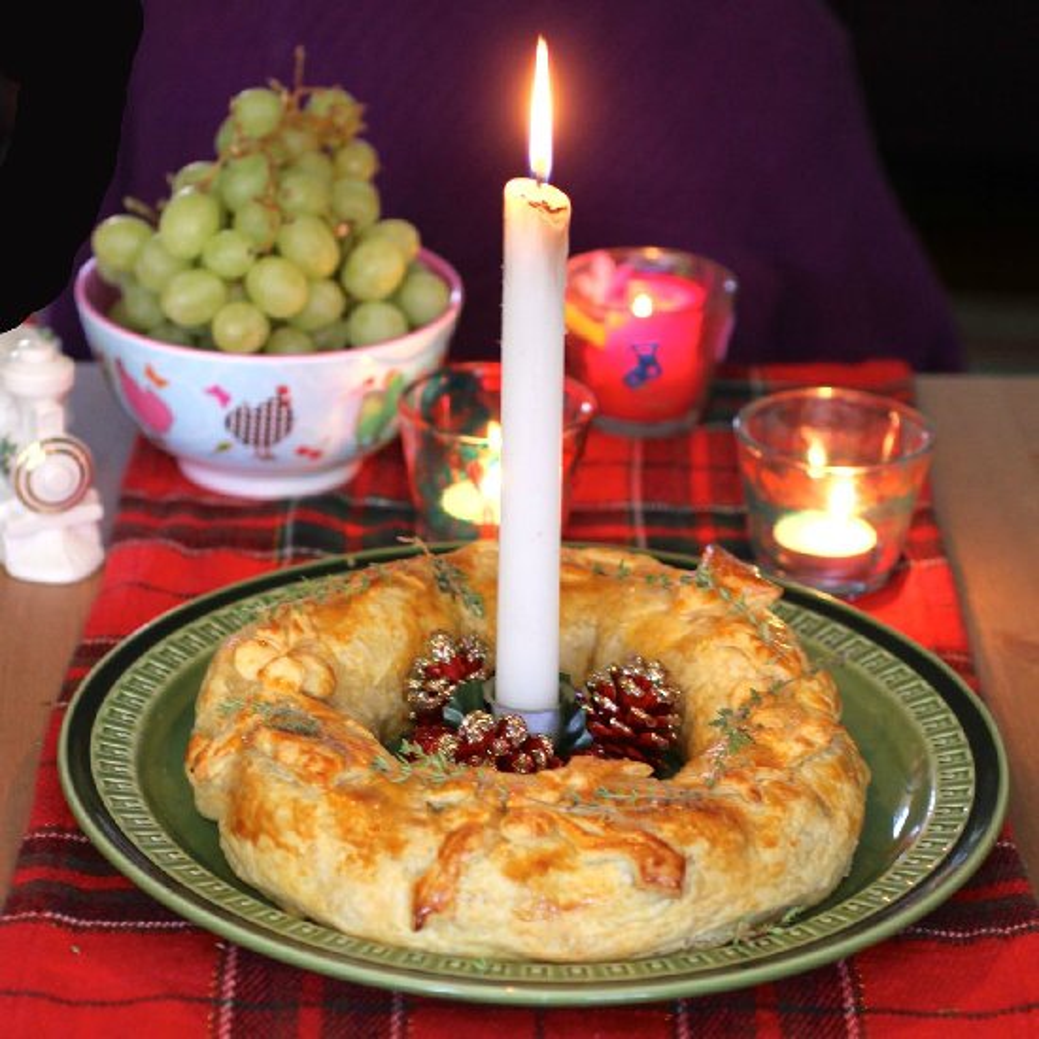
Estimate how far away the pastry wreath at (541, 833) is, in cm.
75.1
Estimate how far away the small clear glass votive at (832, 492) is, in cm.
98.6
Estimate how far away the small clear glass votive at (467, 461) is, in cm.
100.0
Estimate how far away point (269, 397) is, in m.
1.022
